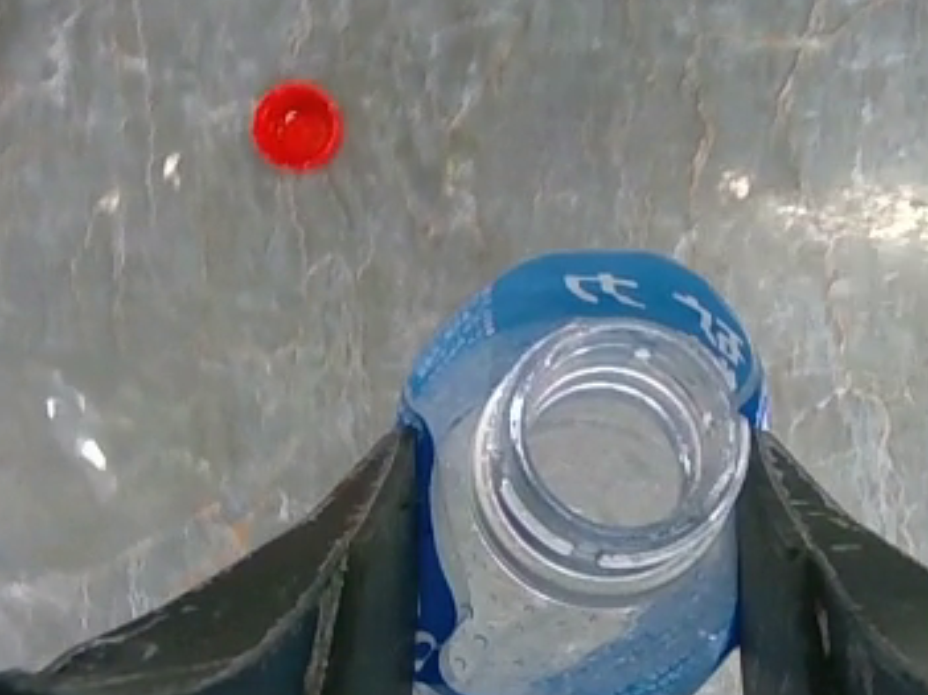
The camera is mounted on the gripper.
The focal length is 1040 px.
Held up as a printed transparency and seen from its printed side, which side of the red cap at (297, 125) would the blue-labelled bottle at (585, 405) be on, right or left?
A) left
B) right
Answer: B
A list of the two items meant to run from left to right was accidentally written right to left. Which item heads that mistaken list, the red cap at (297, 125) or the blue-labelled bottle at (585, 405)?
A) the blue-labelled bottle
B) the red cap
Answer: A
